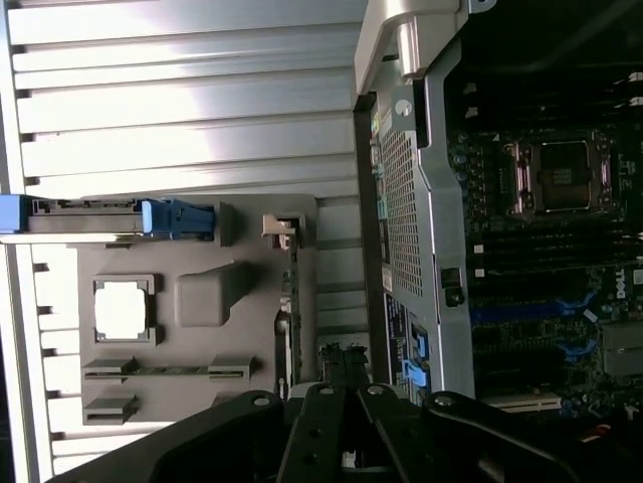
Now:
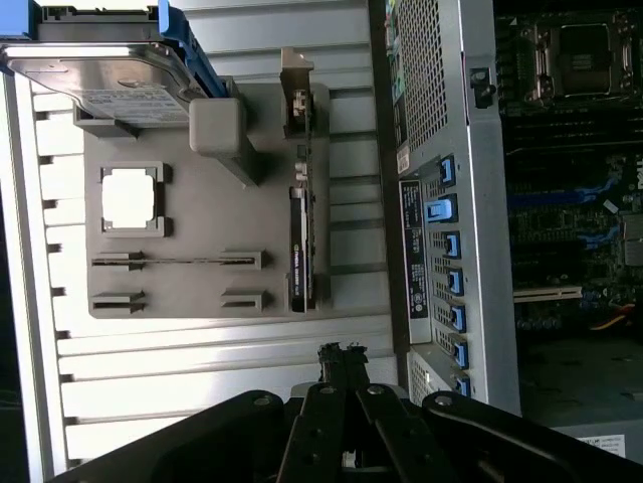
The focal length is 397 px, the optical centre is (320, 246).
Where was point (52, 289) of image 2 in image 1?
[47, 392]
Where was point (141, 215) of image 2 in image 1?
[133, 328]
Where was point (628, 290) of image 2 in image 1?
[607, 396]
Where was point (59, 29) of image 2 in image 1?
[49, 221]
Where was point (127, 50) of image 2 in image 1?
[113, 238]
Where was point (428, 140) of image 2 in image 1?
[408, 292]
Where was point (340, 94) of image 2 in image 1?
[327, 201]
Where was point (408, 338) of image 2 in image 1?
hidden
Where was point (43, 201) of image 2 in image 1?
[38, 308]
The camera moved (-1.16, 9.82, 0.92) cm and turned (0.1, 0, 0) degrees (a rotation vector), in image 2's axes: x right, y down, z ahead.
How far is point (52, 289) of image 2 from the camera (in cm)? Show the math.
In image 1: (47, 392)
Lens distortion: small
Corrected for the turn = (47, 392) rotated by (-0.1, 0, 0) degrees = (47, 393)
Shift in y = 393 - 289 = 104 px
Pixels from centre = 393 - 246 = 147 px
Depth = (focal length × move down - pixels from centre × move ahead) / shift = (397 × 9.82 - 147 × 0.92) / 104 = (3898.54 - 135.24) / 104 = 3763.3 / 104 = 36.2 cm
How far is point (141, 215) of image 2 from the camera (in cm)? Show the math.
In image 1: (133, 328)
Lens distortion: small
Corrected for the turn = (133, 328) rotated by (-0.1, 0, 0) degrees = (133, 329)
Shift in y = 329 - 215 = 114 px
Pixels from centre = 329 - 246 = 83 px
Depth = (focal length × move down - pixels from centre × move ahead) / shift = (397 × 9.82 - 83 × 0.92) / 114 = (3898.54 - 76.36) / 114 = 3822.18 / 114 = 33.5 cm
